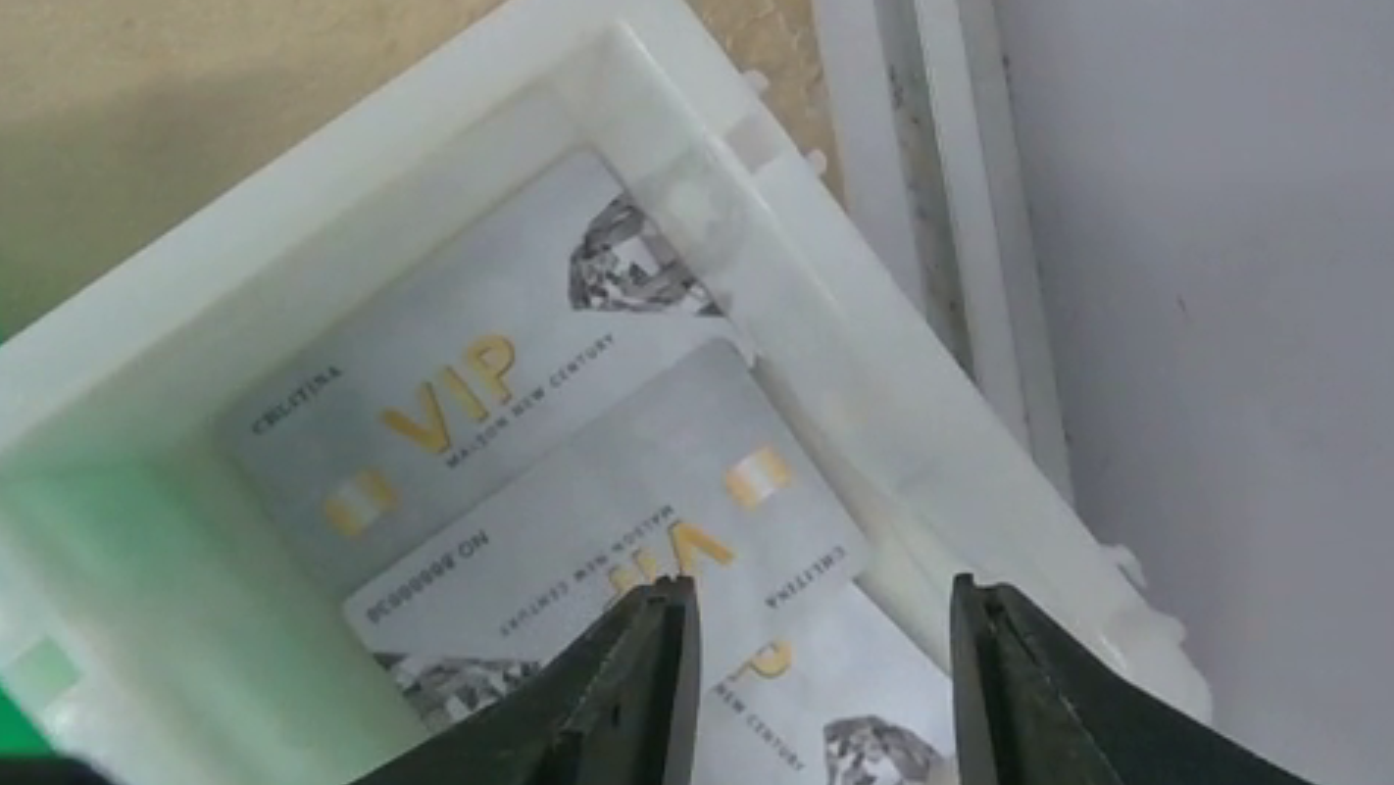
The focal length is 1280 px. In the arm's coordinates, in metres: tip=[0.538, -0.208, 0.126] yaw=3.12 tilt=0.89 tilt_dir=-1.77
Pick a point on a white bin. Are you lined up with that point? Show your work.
White bin: at (54, 501)
Where the gripper would land if lowered straight down: (706, 582)
Offset right in the image ≈ -0.094 m
Offset up in the image ≈ 0.016 m
Image right, in the arm's axes = (cos(yaw), sin(yaw)) = (cos(3.12), sin(3.12)) = (-1.000, 0.022)
Image up, in the arm's axes = (-sin(yaw), cos(yaw)) = (-0.022, -1.000)
Move = offset right × image right + offset up × image up = -0.094 × (-1.000, 0.022) + 0.016 × (-0.022, -1.000) = (0.094, -0.018) m
Goal = tip + move = (0.538, -0.208) + (0.094, -0.018) = (0.632, -0.226) m
Length of the move = √(0.094² + (-0.018)²) = 0.096 m
Lined up (within 0.02 m)? 0.096 ≥ 0.02, so no
